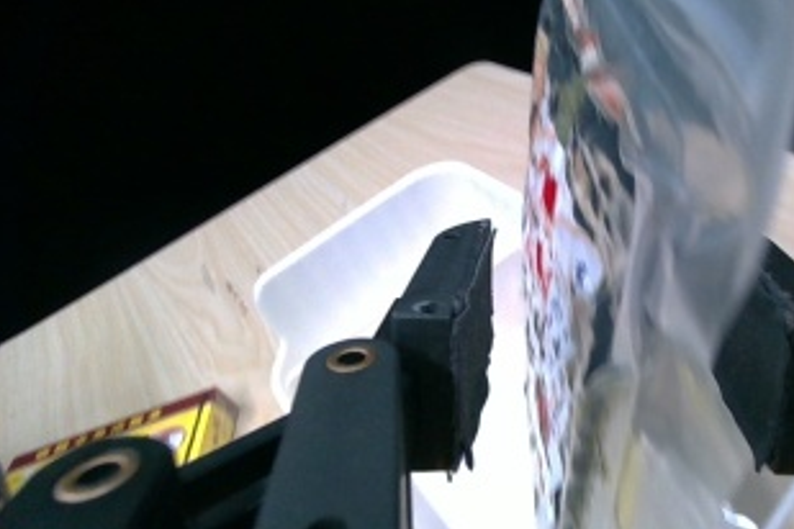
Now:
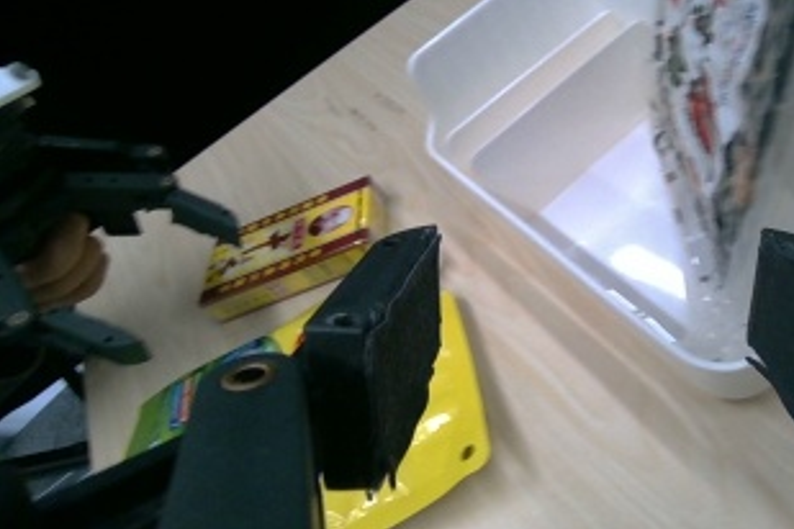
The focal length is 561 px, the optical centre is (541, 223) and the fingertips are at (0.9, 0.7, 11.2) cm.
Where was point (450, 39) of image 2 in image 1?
[308, 260]
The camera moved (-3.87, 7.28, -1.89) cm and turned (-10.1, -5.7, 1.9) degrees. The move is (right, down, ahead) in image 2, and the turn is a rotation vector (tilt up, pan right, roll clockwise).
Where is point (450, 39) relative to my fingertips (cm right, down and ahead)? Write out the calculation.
Match in image 1: (308, 260)
Lens distortion: small
Corrected for the turn = (308, 260) rotated by (10.1, 5.7, -1.9) degrees = (370, 168)
Shift in y = 168 - 39 = 129 px
Pixels from centre = 168 - 223 = -55 px
Depth = (focal length · move down - pixels from centre · move ahead) / shift = (561 · 7.28 - (-55) · (-1.89)) / 129 = (4084.08 - 103.95) / 129 = 3980.13 / 129 = 30.9 cm
Right of the camera = (x - centre x) · depth / focal length = (450 - 541) · 30.9 / 561 = -5.0 cm
Down from the camera = (y - centre y) · depth / focal length = (39 - 223) · 30.9 / 561 = -10.1 cm
From the fingertips = (right, down, depth) - fingertips = (-5.0, -10.1, 30.9) - (0.9, 0.7, 11.2) = (-5.9, -10.8, 19.7) cm
Would closing now pinch that exact spot? no
